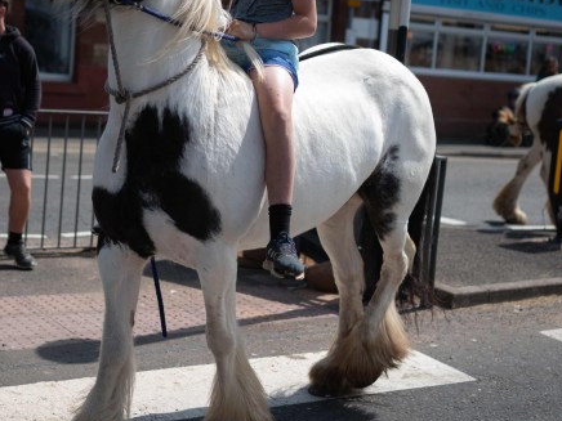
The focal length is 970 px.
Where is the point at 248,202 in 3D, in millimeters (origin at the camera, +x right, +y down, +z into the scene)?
(-140, -34, 4132)

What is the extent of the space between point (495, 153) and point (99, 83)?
8.67m

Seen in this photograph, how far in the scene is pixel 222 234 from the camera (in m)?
4.05

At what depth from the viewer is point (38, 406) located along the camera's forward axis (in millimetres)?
4834

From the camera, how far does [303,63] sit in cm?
513

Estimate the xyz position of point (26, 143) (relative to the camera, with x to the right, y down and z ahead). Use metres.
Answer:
(-2.05, -0.54, 7.74)

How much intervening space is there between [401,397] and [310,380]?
494mm

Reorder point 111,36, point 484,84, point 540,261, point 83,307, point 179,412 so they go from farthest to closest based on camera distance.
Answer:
point 484,84, point 540,261, point 83,307, point 179,412, point 111,36

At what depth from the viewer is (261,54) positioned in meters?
4.41

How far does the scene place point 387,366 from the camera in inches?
209

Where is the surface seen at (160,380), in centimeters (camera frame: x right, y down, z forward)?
(-65, 92, 532)

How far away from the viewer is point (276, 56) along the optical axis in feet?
14.4

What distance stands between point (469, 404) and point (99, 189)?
238cm

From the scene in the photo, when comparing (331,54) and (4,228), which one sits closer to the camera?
(331,54)

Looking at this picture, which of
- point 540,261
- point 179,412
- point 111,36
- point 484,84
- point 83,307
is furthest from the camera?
point 484,84

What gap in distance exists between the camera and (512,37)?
25.5 m

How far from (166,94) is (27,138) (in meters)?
4.22

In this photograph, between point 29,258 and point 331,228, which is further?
point 29,258

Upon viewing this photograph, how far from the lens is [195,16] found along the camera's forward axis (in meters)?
3.97

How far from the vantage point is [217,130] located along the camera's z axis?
401 cm

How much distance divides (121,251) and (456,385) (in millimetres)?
2329

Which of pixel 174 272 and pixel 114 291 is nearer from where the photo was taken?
pixel 114 291

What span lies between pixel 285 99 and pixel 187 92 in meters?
0.47
